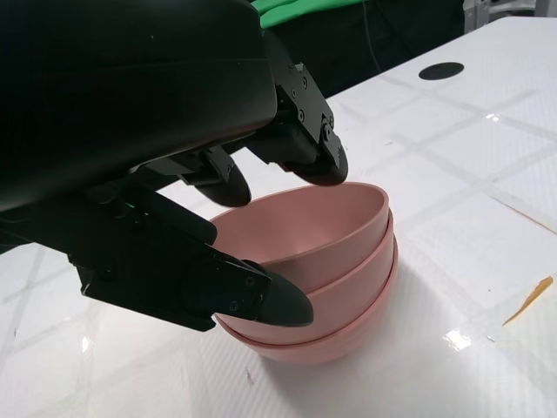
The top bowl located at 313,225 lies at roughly 27 cm from the camera.
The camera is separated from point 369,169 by 37 cm.
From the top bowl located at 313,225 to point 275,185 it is 13 cm.
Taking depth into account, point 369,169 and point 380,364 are 21 cm apart.
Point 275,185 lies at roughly 40 cm from the camera.
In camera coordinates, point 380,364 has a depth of 21 cm.
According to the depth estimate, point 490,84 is 43 cm from the camera.
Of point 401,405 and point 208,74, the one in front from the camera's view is point 208,74.
